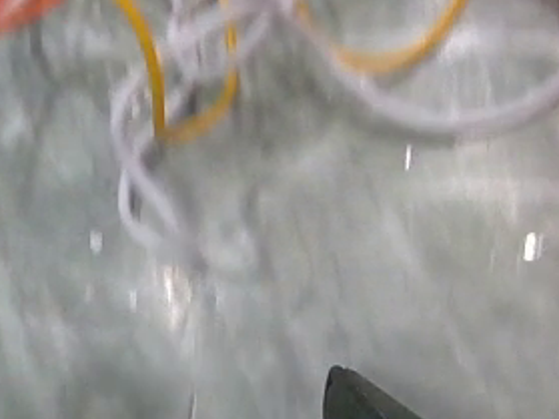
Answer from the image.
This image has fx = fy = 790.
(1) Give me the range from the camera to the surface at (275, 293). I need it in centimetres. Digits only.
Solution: 16.4
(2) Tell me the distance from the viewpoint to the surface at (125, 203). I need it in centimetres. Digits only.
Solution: 17.2
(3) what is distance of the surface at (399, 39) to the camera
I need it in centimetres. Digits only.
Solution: 16.8
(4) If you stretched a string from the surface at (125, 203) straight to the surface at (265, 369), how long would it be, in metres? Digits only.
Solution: 0.048
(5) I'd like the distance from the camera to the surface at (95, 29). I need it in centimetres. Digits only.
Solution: 17.9
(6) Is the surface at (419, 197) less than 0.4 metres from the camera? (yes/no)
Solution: yes
